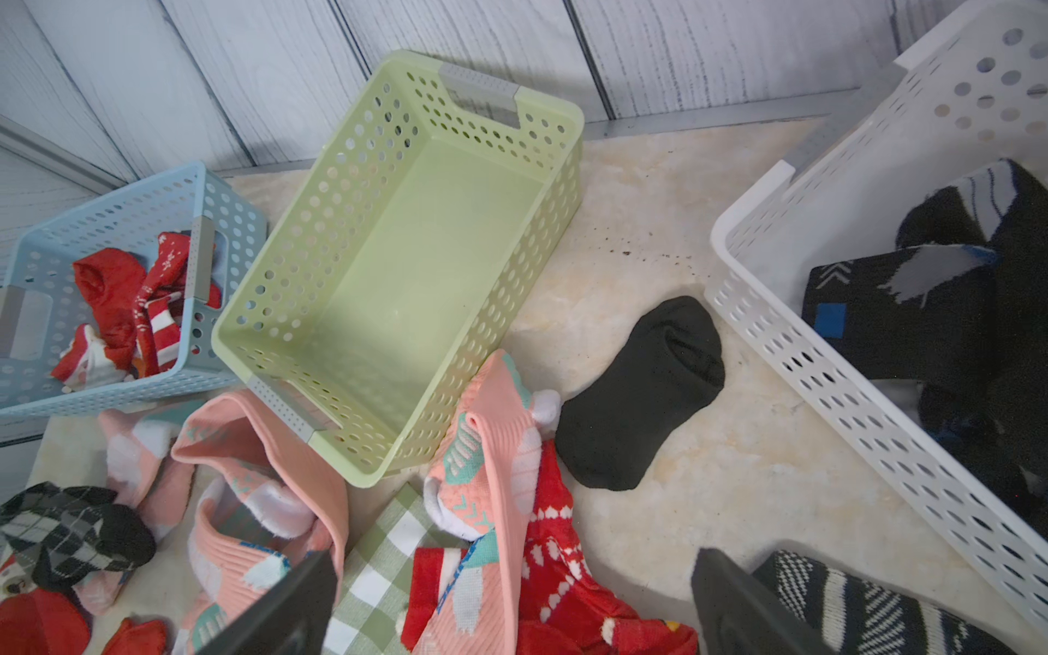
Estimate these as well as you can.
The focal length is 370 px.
**Question:** What is the longest dimension of the plain black sock in mm?
**Answer:** about 149 millimeters

**Question:** Which is nearer to us in this shot, the empty green basket or the plain black sock?
**Answer:** the plain black sock

